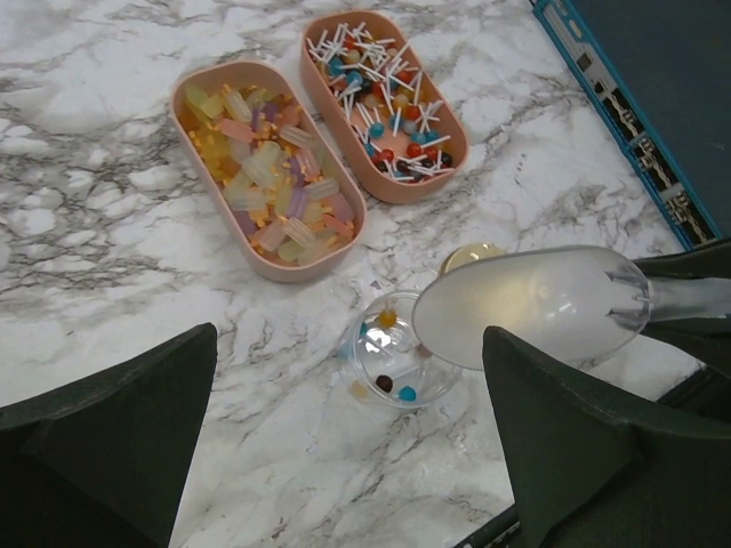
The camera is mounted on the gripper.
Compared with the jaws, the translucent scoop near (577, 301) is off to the right.
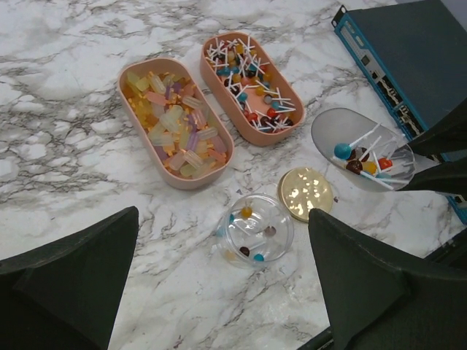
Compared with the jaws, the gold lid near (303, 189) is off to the right.
